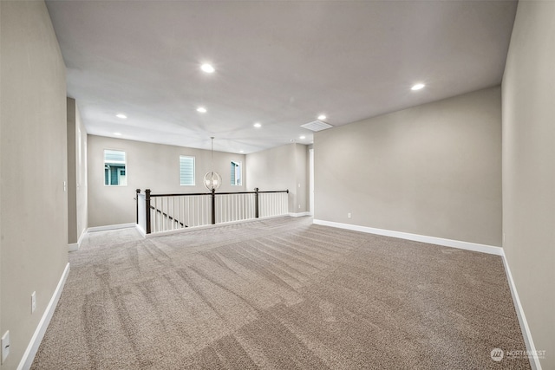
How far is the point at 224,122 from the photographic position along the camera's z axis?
484 centimetres

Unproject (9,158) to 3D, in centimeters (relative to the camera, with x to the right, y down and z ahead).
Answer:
(-155, -16, 114)

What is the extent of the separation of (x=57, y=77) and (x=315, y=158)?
5.15 meters

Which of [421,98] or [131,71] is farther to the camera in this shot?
[421,98]

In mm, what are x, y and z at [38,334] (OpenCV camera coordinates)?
(-1761, 1106, 1454)

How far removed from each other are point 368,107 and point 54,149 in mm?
4771

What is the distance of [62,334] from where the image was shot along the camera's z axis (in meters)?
1.56

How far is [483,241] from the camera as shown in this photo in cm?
328

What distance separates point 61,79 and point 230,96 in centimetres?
208

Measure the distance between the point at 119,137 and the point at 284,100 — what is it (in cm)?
559

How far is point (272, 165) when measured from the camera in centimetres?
815

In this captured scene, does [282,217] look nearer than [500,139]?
No

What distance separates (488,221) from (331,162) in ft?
10.6

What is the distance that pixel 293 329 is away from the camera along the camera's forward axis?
1.57 m

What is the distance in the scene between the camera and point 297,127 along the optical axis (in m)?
5.37

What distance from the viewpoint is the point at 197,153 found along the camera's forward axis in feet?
26.3

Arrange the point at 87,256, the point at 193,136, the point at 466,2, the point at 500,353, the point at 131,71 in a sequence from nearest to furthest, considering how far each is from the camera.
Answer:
the point at 500,353 → the point at 466,2 → the point at 131,71 → the point at 87,256 → the point at 193,136

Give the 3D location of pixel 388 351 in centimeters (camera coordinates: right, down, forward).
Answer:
(77, 115, 137)

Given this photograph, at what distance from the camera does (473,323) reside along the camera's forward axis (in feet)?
5.37

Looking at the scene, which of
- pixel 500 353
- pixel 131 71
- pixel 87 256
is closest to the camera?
pixel 500 353

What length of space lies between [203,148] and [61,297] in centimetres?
659

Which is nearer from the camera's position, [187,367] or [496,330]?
[187,367]

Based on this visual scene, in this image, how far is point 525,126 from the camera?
63.8 inches
